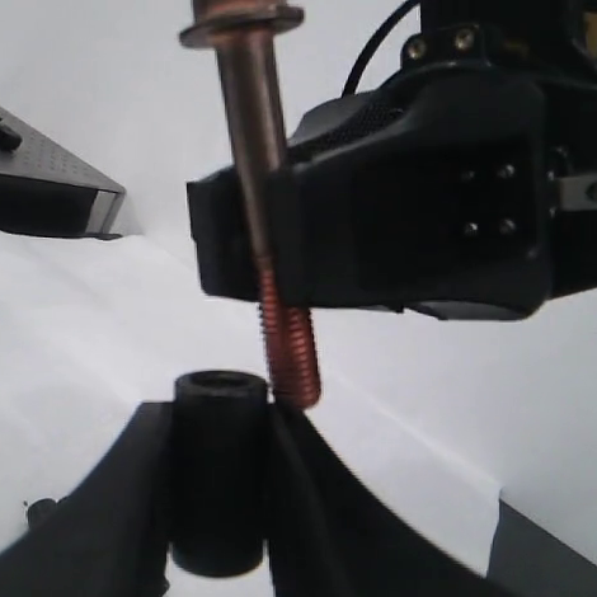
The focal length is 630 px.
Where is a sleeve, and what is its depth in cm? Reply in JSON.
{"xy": [217, 470], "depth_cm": 10.5}
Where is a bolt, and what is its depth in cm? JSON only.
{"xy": [249, 191], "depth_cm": 10.7}
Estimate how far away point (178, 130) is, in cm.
90.3
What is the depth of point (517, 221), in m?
0.136
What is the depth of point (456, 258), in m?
0.129
